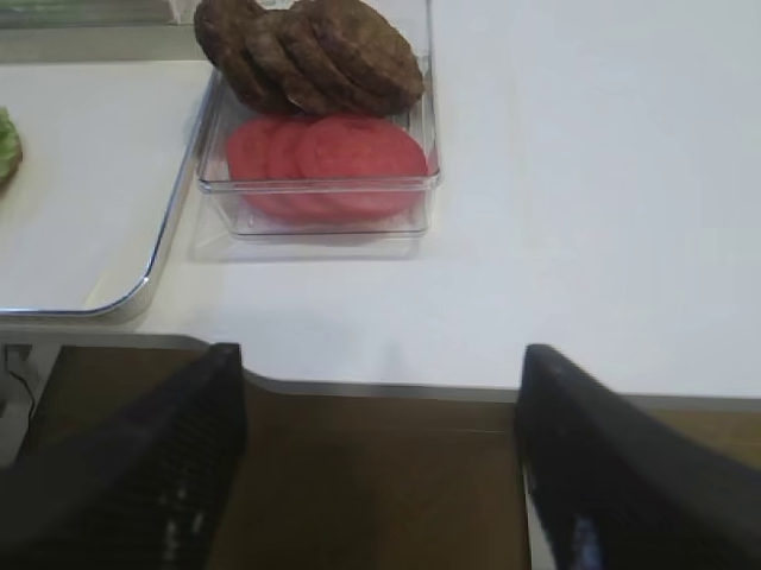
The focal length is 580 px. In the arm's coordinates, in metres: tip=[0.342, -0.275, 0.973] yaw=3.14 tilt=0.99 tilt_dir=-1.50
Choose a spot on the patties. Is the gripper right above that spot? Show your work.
Patties: at (312, 50)
Where the gripper would land: (418, 531)
Offset right in the image: about -0.052 m
Offset up in the image: about 0.257 m
Image right, in the arm's axes = (cos(yaw), sin(yaw)) = (cos(3.14), sin(3.14)) = (-1.000, 0.002)
Image up, in the arm's axes = (-sin(yaw), cos(yaw)) = (-0.002, -1.000)
Move = offset right * image right + offset up * image up = -0.052 * (-1.000, 0.002) + 0.257 * (-0.002, -1.000) = (0.051, -0.257) m
New position = tip + move = (0.342, -0.275) + (0.051, -0.257) = (0.393, -0.532) m
Distance to move = sqrt(0.051^2 + (-0.257)^2) = 0.262 m
Lined up (within 0.02 m)? 0.262 >= 0.02, so no
